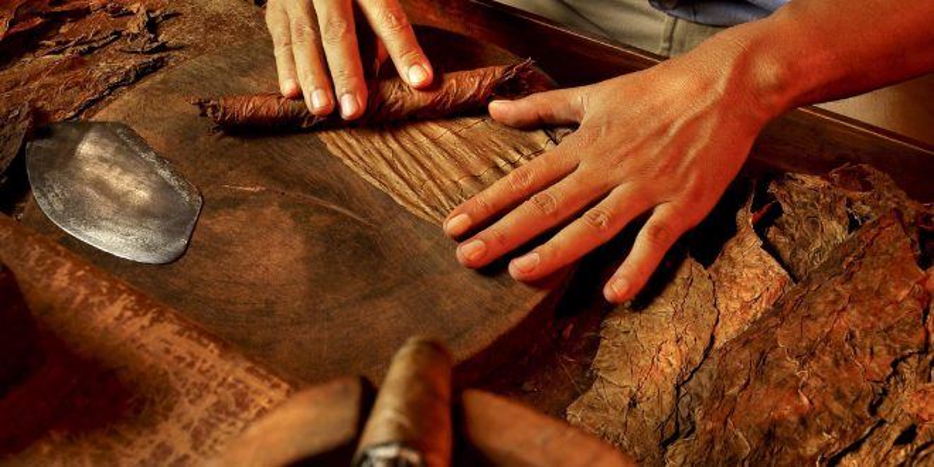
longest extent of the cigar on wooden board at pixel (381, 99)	7.7 in.
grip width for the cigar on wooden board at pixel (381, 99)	0.9 in.
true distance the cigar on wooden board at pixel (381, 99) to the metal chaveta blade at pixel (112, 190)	6.1 in.
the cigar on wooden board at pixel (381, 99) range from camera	26.8 in.
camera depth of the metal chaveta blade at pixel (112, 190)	25.3 in.
